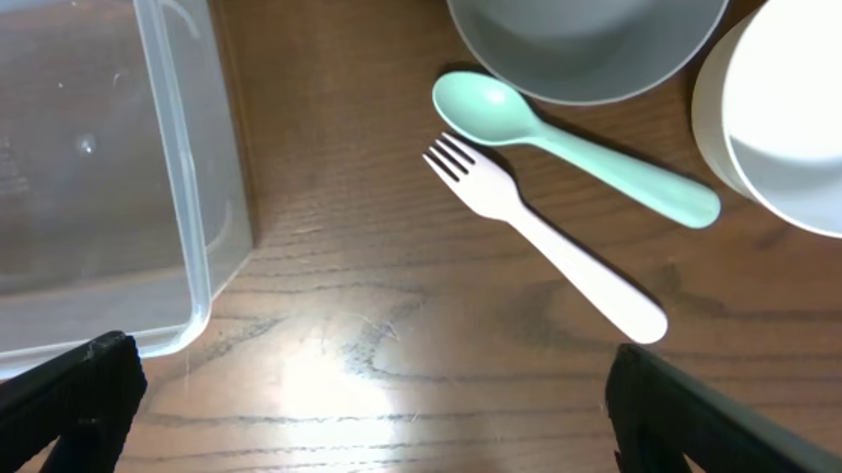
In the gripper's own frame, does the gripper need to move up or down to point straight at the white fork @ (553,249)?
down
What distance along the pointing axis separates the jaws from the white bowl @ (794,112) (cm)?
approx. 17.2 centimeters
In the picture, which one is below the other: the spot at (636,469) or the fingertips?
the spot at (636,469)
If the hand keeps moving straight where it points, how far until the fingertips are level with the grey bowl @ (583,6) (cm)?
approx. 19.5 centimeters
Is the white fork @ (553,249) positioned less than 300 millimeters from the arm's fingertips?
yes
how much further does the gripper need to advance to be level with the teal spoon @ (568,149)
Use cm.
approx. 16.7 centimeters
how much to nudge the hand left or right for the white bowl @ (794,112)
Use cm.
21.6 centimeters to the right
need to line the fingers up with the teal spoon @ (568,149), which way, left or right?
right
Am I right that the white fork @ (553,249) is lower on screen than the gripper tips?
no
